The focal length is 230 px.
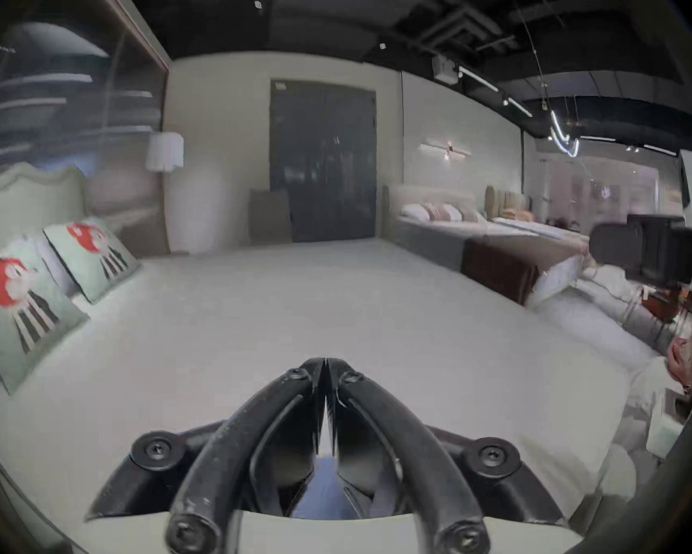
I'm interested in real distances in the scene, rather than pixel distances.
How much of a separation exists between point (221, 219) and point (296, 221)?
0.943 m

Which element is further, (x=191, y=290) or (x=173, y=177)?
(x=173, y=177)

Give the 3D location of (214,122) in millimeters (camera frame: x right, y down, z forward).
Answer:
(-1535, -1807, 1974)

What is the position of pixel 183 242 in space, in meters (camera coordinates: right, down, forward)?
(-1.939, -0.390, 2.259)

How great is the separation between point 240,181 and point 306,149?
90.4 cm

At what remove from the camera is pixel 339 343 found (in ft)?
1.566

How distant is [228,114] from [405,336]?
116.51 inches

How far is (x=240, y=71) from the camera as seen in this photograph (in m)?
1.821

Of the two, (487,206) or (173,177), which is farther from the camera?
(487,206)

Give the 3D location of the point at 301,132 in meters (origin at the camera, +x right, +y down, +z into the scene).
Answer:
(-0.532, -1.786, 2.412)

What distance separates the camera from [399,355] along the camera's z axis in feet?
1.452

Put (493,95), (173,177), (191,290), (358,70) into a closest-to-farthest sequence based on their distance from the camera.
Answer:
(191,290) < (173,177) < (358,70) < (493,95)

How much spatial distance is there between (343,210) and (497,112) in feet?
13.857

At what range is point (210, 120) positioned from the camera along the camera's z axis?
194.6cm

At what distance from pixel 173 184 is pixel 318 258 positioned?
2322mm

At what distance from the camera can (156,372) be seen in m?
0.320

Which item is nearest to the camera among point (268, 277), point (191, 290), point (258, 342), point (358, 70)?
point (258, 342)

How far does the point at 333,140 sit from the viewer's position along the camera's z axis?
8.505 ft

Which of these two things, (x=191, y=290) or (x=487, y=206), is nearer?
(x=191, y=290)

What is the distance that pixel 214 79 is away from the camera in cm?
174.5

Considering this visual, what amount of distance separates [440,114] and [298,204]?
2789 mm

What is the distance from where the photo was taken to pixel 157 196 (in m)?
1.892

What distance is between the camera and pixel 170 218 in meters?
2.109
